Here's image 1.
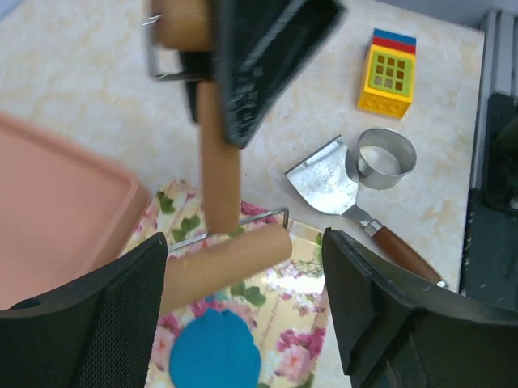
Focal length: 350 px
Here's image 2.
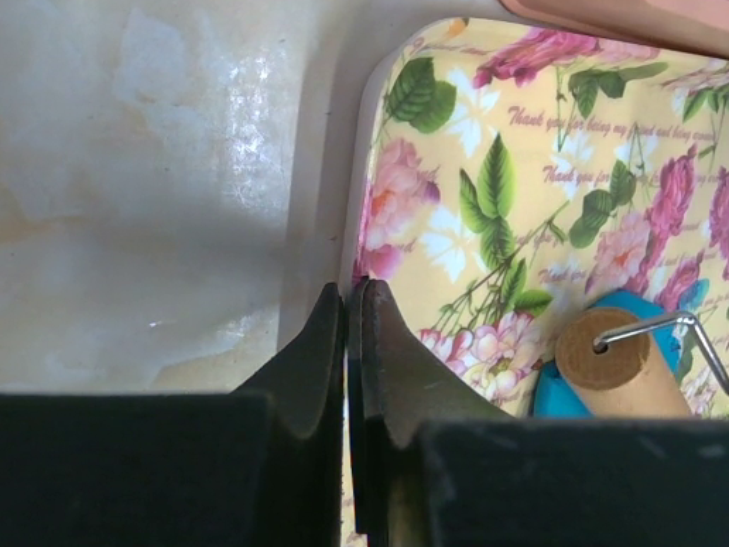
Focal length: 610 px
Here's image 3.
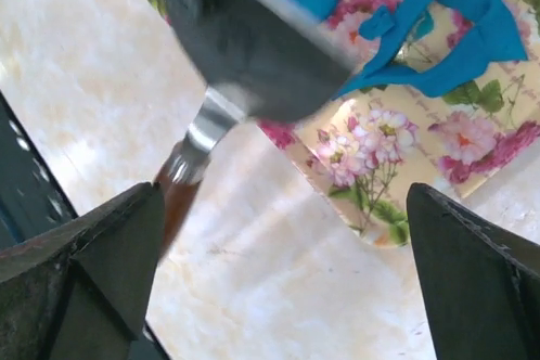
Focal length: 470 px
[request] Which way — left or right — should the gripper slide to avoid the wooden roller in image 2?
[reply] left
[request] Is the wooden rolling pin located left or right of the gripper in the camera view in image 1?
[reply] left
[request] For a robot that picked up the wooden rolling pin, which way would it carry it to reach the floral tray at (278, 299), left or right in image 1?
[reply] right
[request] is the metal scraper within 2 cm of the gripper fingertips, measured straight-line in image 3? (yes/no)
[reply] no
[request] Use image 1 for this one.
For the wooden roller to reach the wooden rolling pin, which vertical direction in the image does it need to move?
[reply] up
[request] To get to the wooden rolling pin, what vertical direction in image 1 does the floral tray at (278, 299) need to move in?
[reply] up
